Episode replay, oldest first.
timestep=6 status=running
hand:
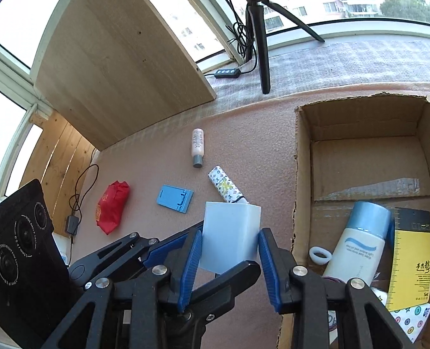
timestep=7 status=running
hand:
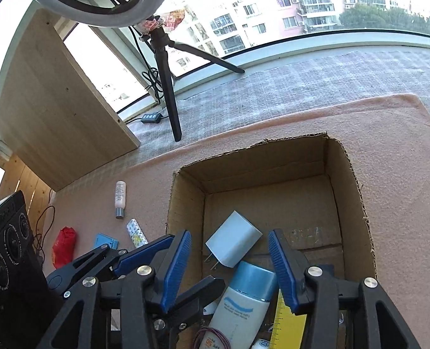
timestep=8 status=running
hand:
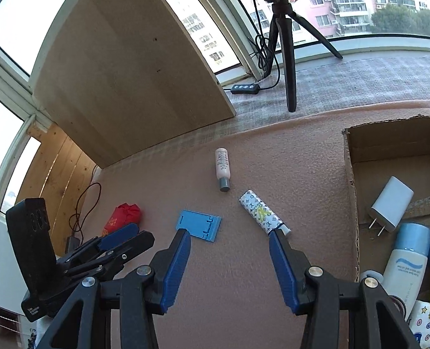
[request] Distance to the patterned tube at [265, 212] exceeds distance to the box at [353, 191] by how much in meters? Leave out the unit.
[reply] 0.095
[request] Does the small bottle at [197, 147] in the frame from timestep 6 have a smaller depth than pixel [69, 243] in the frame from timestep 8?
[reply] Yes
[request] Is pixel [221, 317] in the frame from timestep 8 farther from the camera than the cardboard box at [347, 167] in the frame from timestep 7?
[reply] Yes
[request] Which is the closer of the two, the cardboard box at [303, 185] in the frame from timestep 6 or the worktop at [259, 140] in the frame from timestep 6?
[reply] cardboard box
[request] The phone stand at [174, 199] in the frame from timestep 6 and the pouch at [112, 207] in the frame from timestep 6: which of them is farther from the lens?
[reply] pouch
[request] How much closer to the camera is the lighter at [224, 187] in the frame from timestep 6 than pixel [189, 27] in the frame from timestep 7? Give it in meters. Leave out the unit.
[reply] 0.069
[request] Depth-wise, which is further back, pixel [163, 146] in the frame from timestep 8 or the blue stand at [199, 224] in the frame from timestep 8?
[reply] pixel [163, 146] in the frame from timestep 8
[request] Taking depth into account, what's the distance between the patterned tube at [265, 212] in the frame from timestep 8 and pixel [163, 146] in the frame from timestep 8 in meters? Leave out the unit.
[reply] 0.317
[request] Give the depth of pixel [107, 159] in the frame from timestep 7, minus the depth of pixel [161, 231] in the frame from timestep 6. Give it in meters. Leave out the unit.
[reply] 0.127
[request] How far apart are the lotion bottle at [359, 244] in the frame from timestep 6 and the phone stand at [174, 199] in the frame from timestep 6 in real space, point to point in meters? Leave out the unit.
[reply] 0.271
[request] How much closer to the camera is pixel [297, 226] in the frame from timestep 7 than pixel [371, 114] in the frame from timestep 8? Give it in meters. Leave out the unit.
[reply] 0.027
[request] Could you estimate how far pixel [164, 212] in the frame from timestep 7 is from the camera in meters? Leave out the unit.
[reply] 0.278
